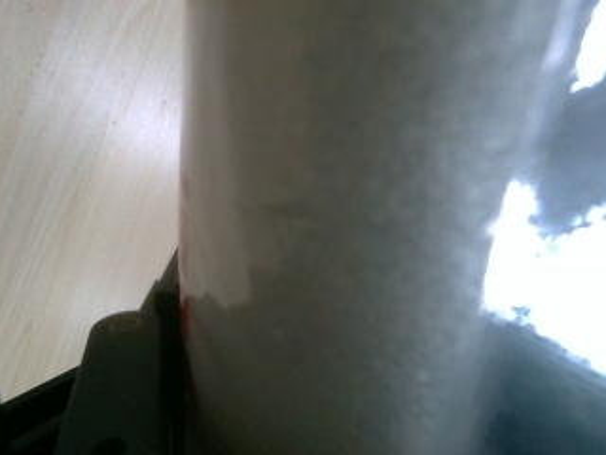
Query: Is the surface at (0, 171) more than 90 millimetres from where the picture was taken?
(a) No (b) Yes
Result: (b)
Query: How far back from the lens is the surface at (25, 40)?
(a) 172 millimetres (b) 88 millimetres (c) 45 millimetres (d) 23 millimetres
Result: (a)
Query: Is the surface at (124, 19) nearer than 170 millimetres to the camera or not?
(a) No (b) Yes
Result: (a)
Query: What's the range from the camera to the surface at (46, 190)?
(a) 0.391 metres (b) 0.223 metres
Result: (b)
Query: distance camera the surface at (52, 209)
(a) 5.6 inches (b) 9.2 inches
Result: (b)
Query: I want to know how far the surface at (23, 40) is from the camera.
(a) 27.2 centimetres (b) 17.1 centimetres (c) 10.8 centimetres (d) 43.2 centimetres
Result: (b)
